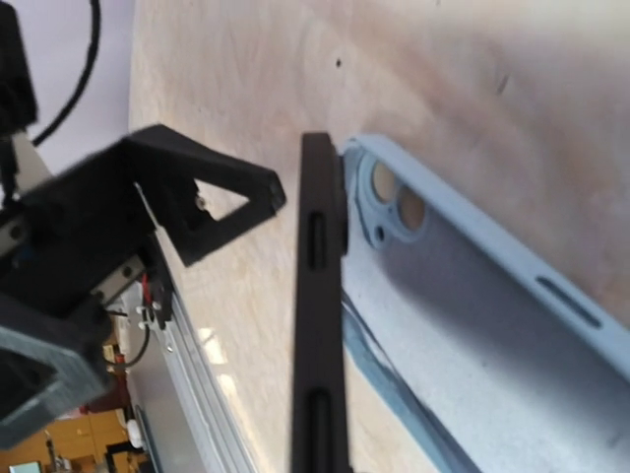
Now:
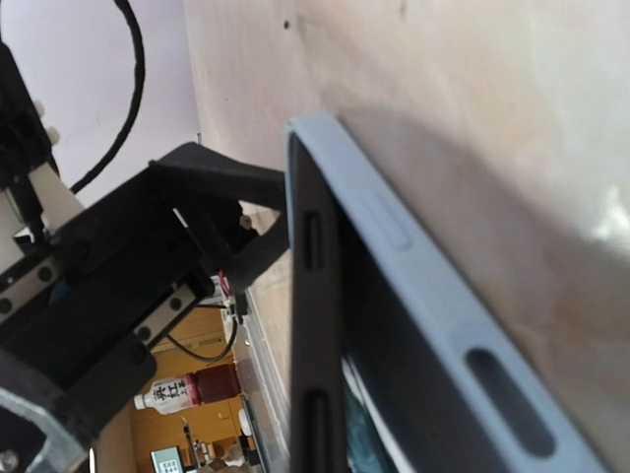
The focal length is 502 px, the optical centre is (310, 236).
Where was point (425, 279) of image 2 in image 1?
[513, 271]
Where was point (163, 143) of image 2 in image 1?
[87, 142]
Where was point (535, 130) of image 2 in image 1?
[605, 184]
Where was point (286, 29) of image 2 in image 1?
[338, 67]
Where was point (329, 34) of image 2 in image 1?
[402, 84]
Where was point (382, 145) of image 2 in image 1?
[451, 177]
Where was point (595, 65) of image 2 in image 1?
out of view
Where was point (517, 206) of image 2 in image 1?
[583, 227]
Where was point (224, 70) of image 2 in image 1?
[205, 83]
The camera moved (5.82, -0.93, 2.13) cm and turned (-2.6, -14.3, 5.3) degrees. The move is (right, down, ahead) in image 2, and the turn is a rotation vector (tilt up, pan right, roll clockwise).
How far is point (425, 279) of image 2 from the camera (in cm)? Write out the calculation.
In image 1: (513, 271)
Lens distortion: too large to triangulate
Depth by eye ~ 8.0 cm
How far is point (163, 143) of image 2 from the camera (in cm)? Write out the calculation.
In image 1: (87, 142)
Lens distortion: too large to triangulate
Depth by eye ~ 71.2 cm
